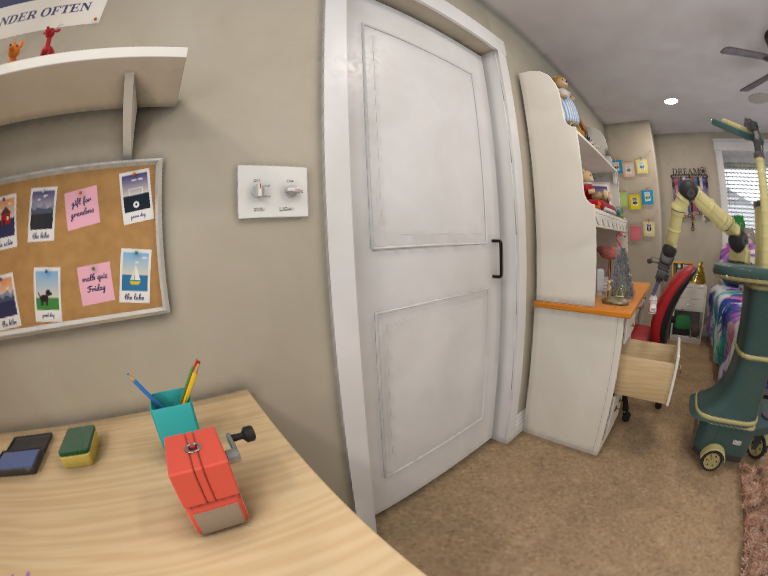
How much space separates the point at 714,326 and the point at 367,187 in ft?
10.751

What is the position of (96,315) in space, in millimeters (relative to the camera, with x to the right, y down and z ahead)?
(-557, 53, 445)

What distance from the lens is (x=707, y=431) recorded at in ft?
2.807

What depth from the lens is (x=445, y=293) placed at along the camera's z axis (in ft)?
3.909

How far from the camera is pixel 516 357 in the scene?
1419mm

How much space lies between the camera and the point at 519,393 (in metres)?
1.491

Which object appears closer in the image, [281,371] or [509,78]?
[281,371]

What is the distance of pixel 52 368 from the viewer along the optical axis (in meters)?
0.383

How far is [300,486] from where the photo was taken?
36.2 cm

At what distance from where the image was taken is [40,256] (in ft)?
1.167

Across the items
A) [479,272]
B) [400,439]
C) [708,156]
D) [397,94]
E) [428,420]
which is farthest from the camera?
[708,156]

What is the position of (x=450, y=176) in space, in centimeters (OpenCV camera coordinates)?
(25.4, -42.6, 116.0)

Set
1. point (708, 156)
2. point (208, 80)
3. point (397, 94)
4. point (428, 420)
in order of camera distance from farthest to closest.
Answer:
point (708, 156) > point (428, 420) > point (397, 94) > point (208, 80)

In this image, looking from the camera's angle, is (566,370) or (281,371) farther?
(566,370)

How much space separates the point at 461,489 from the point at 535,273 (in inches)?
43.27

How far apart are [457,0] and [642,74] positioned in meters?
1.701

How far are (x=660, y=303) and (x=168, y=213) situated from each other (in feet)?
6.997

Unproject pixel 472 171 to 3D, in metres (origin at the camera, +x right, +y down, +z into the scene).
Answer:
(0.369, -0.486, 1.246)

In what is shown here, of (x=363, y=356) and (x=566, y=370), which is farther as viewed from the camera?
(x=566, y=370)

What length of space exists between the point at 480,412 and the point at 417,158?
1186 mm

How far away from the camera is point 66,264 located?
1.301ft

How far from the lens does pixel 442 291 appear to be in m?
1.180

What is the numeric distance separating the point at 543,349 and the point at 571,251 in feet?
1.665
